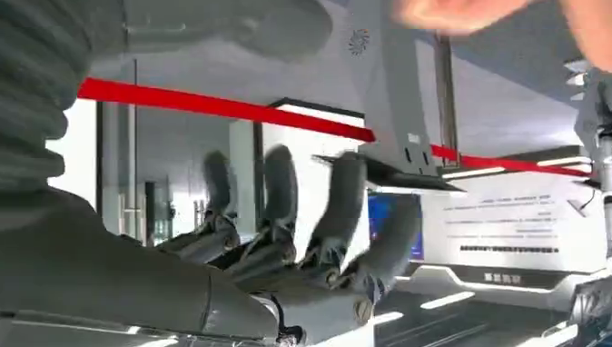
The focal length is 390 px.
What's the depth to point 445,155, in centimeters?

164.4 cm

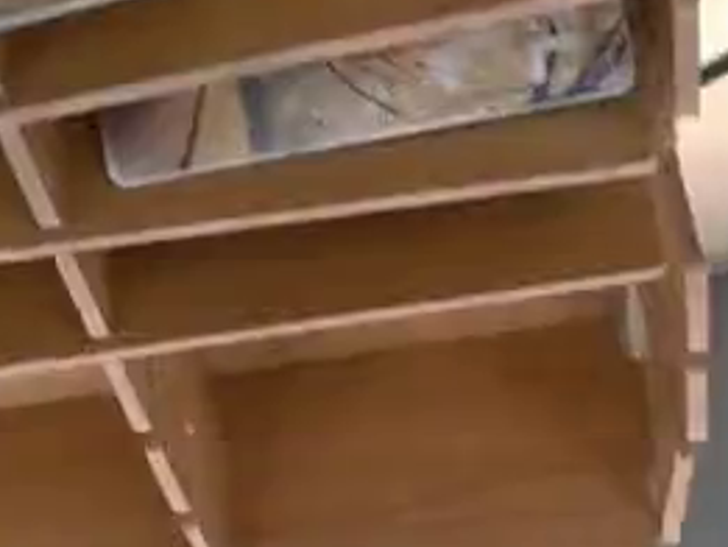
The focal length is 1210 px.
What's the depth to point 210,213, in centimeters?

19.9 cm

